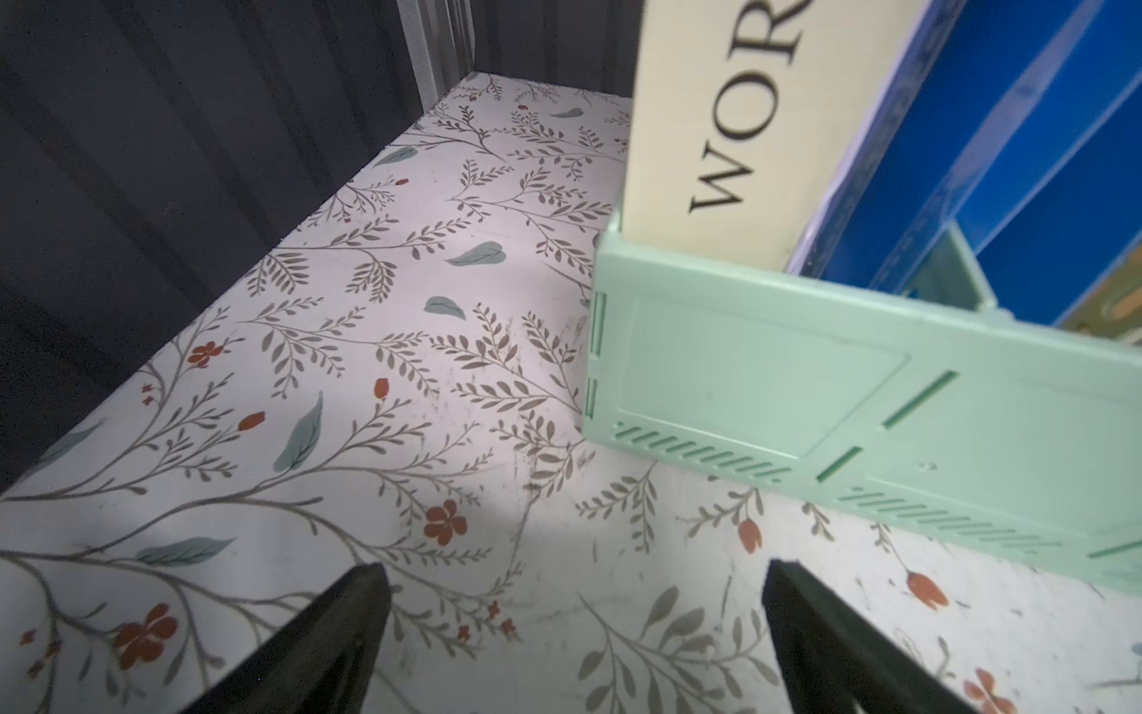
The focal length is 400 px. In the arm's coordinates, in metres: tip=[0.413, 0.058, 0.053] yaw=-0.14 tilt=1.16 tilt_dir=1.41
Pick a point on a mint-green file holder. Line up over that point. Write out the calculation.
Mint-green file holder: pixel (803, 383)
Where the gripper would land: (566, 609)
Error right in the image: about 0.054 m
Error up in the image: about 0.034 m
Image right, in the arm's axes = (cos(yaw), sin(yaw)) = (cos(-0.14), sin(-0.14)) = (0.990, -0.140)
Image up, in the arm's axes = (-sin(yaw), cos(yaw)) = (0.140, 0.990)
Move = error right * image right + error up * image up = 0.054 * (0.990, -0.140) + 0.034 * (0.140, 0.990) = (0.058, 0.026) m
New position = tip + move = (0.413, 0.058) + (0.058, 0.026) = (0.471, 0.084) m
Distance to move = sqrt(0.058^2 + 0.026^2) = 0.064 m
Lined up before the move (within 0.02 m)? 0.064 >= 0.02, so no
